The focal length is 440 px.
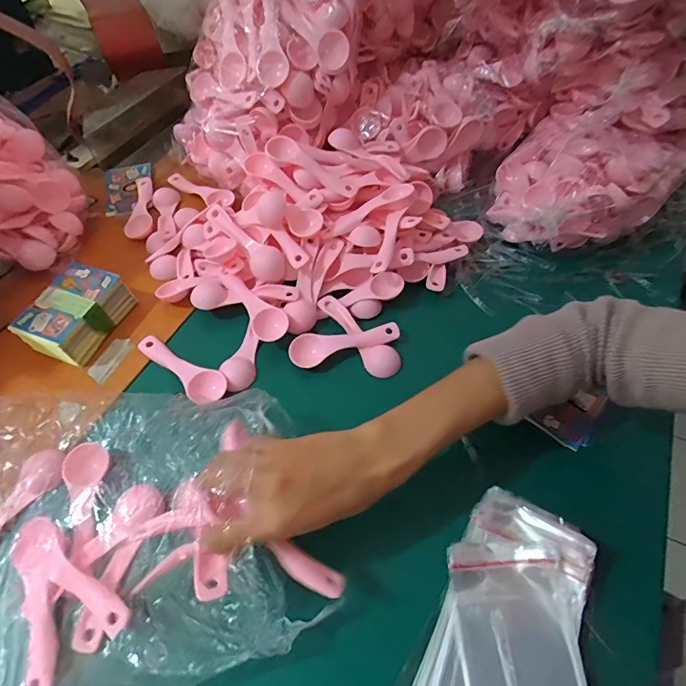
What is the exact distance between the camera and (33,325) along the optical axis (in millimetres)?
414

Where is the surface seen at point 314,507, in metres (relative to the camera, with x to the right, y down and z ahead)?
(-0.018, 0.104, 0.274)

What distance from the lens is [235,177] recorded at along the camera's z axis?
21.37 inches

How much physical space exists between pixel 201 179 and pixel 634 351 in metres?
0.543

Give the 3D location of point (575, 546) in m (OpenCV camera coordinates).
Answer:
(0.165, 0.145, 0.310)

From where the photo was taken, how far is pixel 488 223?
21.17 inches

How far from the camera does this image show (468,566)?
1.039 ft

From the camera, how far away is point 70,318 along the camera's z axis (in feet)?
1.367

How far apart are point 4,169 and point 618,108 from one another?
644mm

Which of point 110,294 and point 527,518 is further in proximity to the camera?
point 110,294

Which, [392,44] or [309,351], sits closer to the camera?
[309,351]

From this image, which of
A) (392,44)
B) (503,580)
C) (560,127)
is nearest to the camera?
(503,580)

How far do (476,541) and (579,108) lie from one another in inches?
18.38

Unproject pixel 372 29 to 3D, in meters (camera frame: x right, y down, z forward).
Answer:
(0.038, -0.394, 0.548)

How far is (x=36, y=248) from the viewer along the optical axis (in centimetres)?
47.9

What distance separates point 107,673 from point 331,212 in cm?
44.9

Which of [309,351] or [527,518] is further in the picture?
[309,351]

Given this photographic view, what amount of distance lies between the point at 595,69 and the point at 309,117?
308mm

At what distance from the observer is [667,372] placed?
0.945 feet

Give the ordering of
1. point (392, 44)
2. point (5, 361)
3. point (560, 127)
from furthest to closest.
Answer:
point (392, 44), point (560, 127), point (5, 361)

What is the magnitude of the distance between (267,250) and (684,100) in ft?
1.487

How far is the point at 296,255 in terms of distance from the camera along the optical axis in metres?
0.458

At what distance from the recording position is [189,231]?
50.8cm
